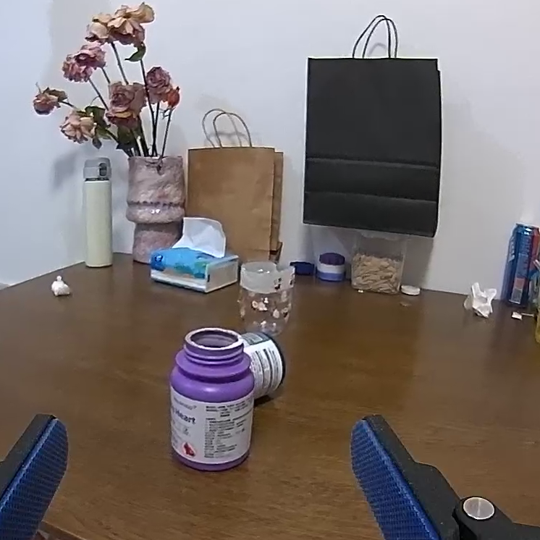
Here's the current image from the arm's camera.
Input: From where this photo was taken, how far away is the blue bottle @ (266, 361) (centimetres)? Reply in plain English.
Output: From the viewpoint of this photo, the blue bottle @ (266, 361) is 40.0 centimetres away.
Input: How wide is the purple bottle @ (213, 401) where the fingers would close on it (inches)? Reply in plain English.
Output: Edge to edge, the purple bottle @ (213, 401) spans 2.4 inches.
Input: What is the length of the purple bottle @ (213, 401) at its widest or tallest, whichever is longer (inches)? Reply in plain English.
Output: The estimate for the length of the purple bottle @ (213, 401) is 4.3 inches.
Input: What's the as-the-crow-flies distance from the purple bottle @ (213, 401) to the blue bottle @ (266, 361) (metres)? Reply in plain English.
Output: As the crow flies, the purple bottle @ (213, 401) to the blue bottle @ (266, 361) is 0.110 metres.
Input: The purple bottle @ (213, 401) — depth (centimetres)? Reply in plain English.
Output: The purple bottle @ (213, 401) is at a depth of 30.2 centimetres.
